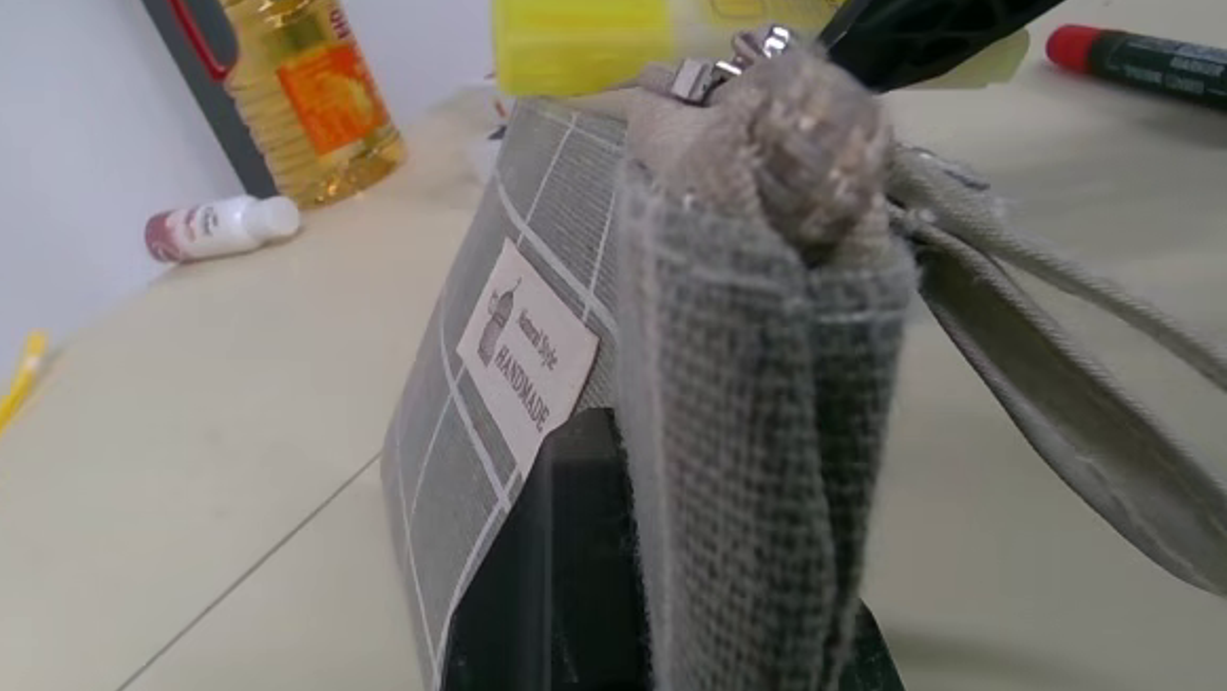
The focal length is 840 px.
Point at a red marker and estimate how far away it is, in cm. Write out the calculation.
Position in the image: (1152, 60)
Endpoints: (1134, 87), (1144, 35)
Span in pixels = √((1144 - 1134)² + (87 - 35)²) = 53 px
True span ≈ 2.0 cm
Distance from the camera = focal length × true span / span in pixels = 840 × 2.0 / 53 = 31.7 cm
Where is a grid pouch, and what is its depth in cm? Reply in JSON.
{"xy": [510, 332], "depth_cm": 14.2}
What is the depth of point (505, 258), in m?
0.15
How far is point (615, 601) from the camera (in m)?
0.06
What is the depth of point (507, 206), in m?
0.16
